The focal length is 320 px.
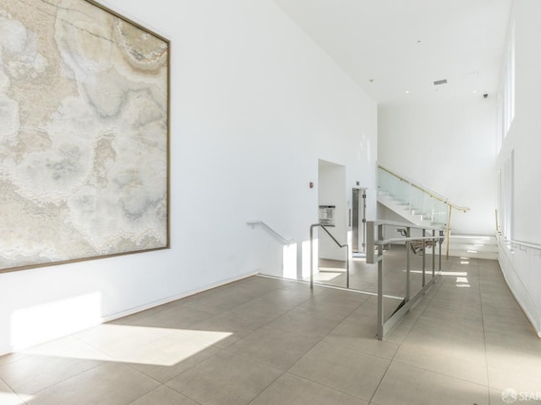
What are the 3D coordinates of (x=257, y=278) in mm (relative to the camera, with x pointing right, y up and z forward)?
(-217, -1239, 5176)

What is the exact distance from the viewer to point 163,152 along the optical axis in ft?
12.4

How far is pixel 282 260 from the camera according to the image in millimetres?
6124

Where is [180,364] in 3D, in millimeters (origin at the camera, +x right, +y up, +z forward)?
(-696, -1251, 2417)

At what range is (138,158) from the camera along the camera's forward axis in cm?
353

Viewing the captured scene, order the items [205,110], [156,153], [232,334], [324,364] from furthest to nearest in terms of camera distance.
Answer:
[205,110] → [156,153] → [232,334] → [324,364]

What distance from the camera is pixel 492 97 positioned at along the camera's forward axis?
1116 centimetres

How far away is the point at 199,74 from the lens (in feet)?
14.3

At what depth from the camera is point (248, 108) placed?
5.31 meters

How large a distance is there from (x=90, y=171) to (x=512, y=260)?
650cm

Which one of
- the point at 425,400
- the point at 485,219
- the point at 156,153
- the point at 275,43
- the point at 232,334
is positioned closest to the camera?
the point at 425,400

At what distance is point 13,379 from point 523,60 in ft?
21.7

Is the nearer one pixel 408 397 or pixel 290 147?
pixel 408 397

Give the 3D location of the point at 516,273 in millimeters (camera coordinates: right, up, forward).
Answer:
(3811, -1099, 5028)

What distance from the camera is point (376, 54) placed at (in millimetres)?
8110

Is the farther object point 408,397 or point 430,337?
point 430,337

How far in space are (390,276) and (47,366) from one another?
612cm

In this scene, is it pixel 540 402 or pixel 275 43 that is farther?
pixel 275 43

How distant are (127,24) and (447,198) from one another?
11690 mm

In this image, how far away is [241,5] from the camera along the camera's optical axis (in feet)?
17.0

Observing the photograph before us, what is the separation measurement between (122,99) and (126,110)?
12cm

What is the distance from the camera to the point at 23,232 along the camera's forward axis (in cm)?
262

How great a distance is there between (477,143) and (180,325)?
39.7 ft
